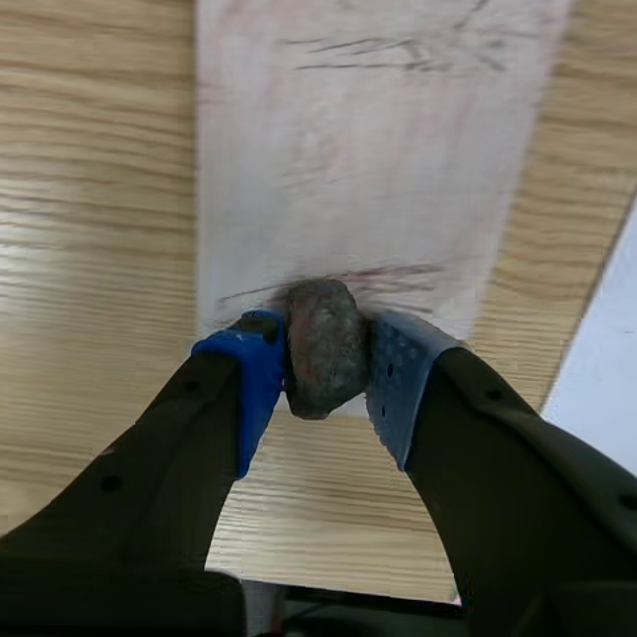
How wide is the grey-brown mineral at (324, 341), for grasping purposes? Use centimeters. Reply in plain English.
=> A gripper closing on the grey-brown mineral at (324, 341) needs an opening of about 2.0 cm.
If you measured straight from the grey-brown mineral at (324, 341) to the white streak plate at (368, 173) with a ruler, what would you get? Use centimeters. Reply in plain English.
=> Taking depth into account, the grey-brown mineral at (324, 341) and the white streak plate at (368, 173) are 4.4 cm apart.
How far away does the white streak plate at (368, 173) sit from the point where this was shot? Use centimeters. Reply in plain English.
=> Looking through the camera, the white streak plate at (368, 173) is about 9.8 cm away.
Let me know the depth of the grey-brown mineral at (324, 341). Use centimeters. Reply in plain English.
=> Seen from the camera, the grey-brown mineral at (324, 341) lies at a depth of 12.8 cm.
